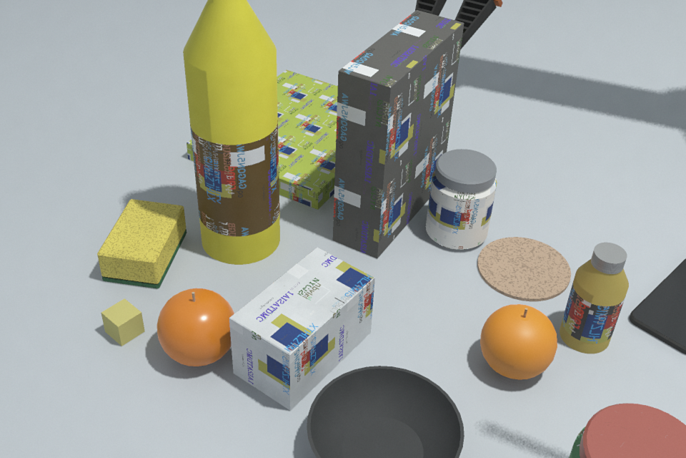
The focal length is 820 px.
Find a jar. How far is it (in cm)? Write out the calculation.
Location: (461, 199)
Edge pixels: (454, 249), (468, 150)
Apparent size = √((468 − 454)² + (249 − 150)²) = 100 px
Physical size ≈ 11.0 cm
Distance = focal length × physical size / apparent size = 820 × 11.0 / 100 = 90.2 cm
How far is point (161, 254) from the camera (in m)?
0.851
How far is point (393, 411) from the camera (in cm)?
73.8
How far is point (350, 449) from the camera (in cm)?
70.9
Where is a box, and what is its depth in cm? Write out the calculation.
Location: (301, 326)
Edge pixels: (244, 379), (357, 268)
Apparent size = √((357 − 244)² + (379 − 268)²) = 158 px
Physical size ≈ 14.7 cm
Distance = focal length × physical size / apparent size = 820 × 14.7 / 158 = 76.3 cm
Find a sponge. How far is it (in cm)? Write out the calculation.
Location: (142, 244)
Edge pixels: (121, 283), (161, 203)
Apparent size = √((161 − 121)² + (283 − 203)²) = 89 px
Physical size ≈ 10.0 cm
Distance = focal length × physical size / apparent size = 820 × 10.0 / 89 = 92.1 cm
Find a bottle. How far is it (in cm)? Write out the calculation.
Location: (595, 300)
Edge pixels: (571, 289), (622, 306)
Apparent size = √((622 − 571)² + (306 − 289)²) = 54 px
Physical size ≈ 4.8 cm
Distance = focal length × physical size / apparent size = 820 × 4.8 / 54 = 72.9 cm
